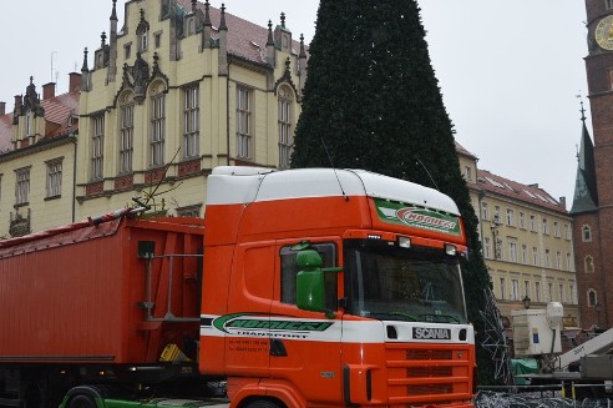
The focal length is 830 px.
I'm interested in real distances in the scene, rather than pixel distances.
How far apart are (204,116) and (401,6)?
1524cm

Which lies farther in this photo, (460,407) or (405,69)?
(405,69)

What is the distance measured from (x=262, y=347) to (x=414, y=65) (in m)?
9.81

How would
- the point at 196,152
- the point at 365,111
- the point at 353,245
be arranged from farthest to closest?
the point at 196,152 → the point at 365,111 → the point at 353,245

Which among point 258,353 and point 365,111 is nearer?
point 258,353

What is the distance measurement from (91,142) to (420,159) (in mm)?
23707

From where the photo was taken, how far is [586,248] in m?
68.5

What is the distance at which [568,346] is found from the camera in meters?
47.8

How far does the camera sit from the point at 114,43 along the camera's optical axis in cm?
3689

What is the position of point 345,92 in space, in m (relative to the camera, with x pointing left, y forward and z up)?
(-0.84, 17.64, 2.37)

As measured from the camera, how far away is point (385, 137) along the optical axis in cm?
1741

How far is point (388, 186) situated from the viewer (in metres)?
10.1

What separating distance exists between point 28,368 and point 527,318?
2523 centimetres

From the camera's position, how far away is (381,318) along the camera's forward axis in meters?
9.21

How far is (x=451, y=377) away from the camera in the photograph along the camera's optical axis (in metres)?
10.00

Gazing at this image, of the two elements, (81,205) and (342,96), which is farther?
(81,205)

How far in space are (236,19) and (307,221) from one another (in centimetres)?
3180

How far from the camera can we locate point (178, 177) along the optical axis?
32.9m

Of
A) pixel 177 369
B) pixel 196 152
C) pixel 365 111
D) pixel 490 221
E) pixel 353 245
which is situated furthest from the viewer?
pixel 490 221

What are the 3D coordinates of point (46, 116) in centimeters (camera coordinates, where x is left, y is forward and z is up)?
(1456, 4648, 490)

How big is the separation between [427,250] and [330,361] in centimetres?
187

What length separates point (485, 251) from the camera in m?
62.1

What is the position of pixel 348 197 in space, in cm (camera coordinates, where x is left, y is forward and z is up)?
(-49, 968, 8)
